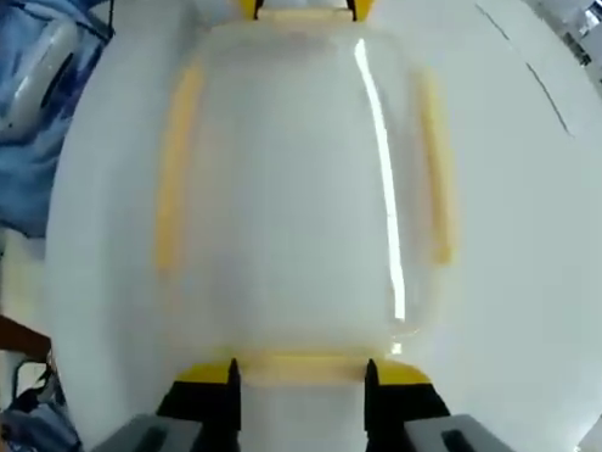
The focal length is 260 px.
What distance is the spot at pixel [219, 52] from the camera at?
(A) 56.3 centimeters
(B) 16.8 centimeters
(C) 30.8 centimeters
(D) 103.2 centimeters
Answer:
(B)
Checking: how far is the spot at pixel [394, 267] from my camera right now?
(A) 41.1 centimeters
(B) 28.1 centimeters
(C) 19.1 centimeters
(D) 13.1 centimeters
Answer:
(D)
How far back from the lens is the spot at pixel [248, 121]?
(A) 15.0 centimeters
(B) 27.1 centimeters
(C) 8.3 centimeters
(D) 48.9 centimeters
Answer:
(A)
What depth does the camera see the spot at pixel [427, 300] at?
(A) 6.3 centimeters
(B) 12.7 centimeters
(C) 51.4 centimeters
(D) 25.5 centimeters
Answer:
(B)
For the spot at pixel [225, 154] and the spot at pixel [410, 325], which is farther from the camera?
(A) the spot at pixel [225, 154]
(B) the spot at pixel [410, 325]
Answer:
(A)
